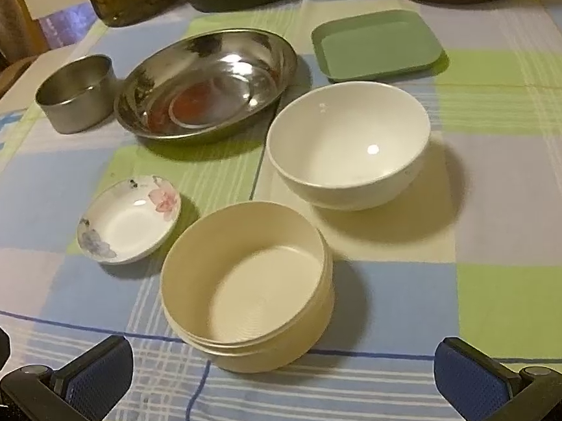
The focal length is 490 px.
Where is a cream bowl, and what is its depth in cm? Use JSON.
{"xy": [248, 285], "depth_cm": 36.9}
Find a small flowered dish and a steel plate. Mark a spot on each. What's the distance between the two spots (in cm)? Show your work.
Small flowered dish: pixel (128, 217), depth ~ 45.1 cm
Steel plate: pixel (206, 82), depth ~ 56.4 cm
Difference in the image plane ~ 17.5 cm
Depth difference = 56.4 - 45.1 = 11.3 cm
Straight-line distance = sqrt(difference in the image plane**2 + depth difference**2) = sqrt(17.5**2 + 11.3**2) = 20.8 cm
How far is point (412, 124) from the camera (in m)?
0.367
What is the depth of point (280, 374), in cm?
32.2
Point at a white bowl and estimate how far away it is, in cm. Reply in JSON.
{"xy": [349, 142], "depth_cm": 40.4}
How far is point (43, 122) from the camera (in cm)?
61.2
